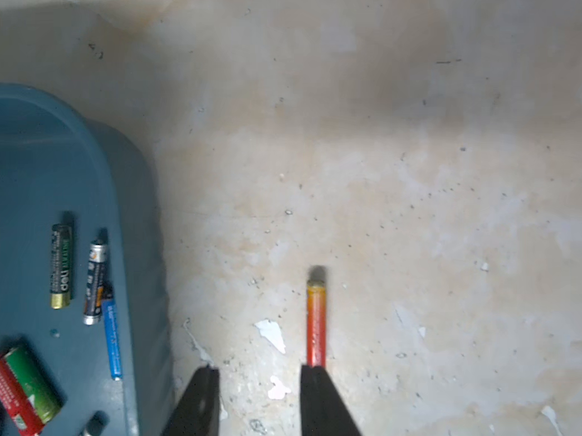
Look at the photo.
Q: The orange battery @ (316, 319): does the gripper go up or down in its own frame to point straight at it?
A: down
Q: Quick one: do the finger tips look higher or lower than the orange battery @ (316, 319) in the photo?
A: lower
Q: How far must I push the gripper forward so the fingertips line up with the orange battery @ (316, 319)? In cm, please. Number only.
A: 7.8
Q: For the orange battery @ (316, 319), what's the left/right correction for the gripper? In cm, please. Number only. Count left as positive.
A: -3.7
